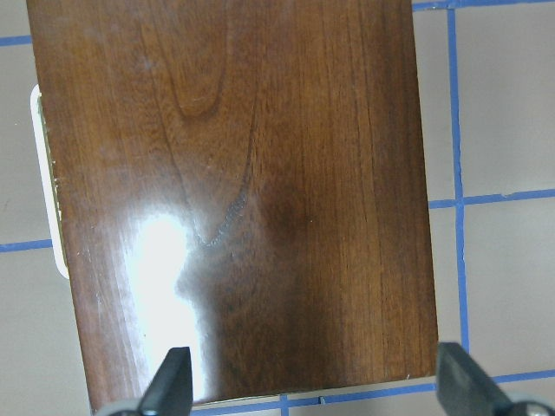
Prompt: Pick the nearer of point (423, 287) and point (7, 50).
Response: point (423, 287)

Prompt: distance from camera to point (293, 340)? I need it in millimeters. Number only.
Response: 296

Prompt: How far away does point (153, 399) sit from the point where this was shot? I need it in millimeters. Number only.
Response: 112

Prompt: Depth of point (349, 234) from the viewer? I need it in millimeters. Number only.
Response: 292

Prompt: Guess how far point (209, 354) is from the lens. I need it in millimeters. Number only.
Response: 295

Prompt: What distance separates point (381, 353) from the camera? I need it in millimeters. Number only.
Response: 300

